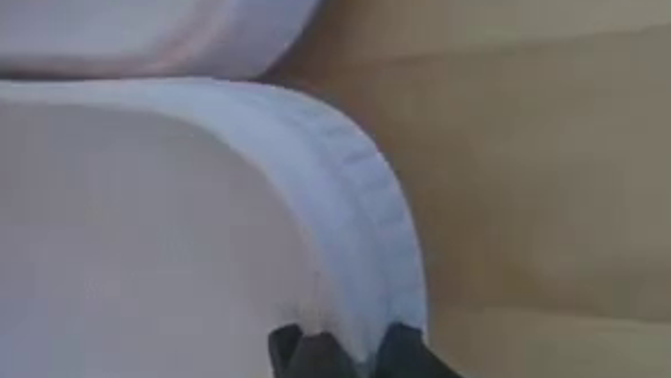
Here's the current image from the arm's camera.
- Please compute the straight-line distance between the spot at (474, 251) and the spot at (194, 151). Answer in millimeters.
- approx. 56 millimeters
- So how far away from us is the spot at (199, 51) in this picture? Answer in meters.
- approx. 0.135 meters
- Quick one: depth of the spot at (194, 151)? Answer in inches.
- approx. 5.3 inches
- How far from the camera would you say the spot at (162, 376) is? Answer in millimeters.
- approx. 151 millimeters
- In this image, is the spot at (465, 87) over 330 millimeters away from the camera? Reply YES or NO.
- NO
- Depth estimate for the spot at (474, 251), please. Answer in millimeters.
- approx. 140 millimeters
